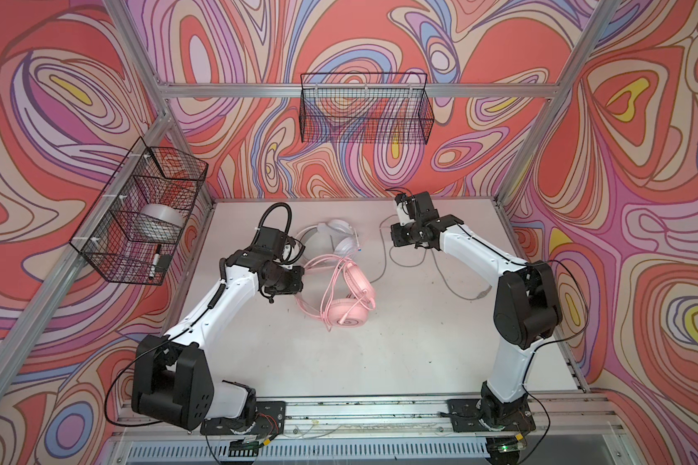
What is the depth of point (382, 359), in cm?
84.5
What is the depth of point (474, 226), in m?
1.162
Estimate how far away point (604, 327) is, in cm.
77.9
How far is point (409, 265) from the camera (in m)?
1.039
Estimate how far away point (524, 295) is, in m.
0.503
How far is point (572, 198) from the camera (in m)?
0.894
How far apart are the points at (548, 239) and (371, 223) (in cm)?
58.6
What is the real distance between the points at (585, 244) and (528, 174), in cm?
37.1
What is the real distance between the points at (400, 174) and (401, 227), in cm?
40.6
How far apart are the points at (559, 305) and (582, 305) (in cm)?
45.7
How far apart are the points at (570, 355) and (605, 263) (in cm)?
30.8
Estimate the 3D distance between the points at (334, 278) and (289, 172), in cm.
57.6
